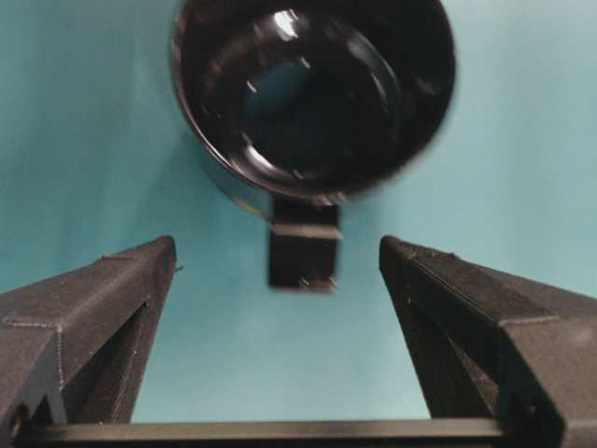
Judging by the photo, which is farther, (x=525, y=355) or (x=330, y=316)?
(x=330, y=316)

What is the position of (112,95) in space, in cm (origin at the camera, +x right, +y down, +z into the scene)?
(-6.1, -4.4, 20.8)

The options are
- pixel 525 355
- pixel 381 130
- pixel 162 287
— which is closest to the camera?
pixel 525 355

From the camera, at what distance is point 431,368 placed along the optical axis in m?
0.133

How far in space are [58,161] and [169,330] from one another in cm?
6.9

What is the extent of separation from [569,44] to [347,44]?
97 millimetres

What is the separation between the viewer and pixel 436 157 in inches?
8.30

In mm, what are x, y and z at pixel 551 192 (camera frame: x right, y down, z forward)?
(94, -10, 211)

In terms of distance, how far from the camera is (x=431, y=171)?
0.210 m

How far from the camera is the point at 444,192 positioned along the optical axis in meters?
0.209

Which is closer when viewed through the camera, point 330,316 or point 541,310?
point 541,310

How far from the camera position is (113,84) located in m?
0.208

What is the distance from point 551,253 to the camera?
0.207 m

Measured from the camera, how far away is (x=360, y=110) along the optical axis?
0.186 m

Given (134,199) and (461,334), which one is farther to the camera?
(134,199)

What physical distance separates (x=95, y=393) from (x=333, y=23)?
12.5cm

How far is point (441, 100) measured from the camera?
0.152 m

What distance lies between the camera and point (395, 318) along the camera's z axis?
20.0 cm

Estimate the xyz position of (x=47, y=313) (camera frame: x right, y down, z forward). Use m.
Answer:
(-0.041, 0.016, 0.100)

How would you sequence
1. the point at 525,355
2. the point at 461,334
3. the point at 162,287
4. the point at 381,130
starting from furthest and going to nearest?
1. the point at 381,130
2. the point at 162,287
3. the point at 461,334
4. the point at 525,355

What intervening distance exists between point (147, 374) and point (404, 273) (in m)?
0.095

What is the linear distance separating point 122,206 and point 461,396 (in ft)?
0.417

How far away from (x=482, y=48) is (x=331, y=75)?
0.069 meters
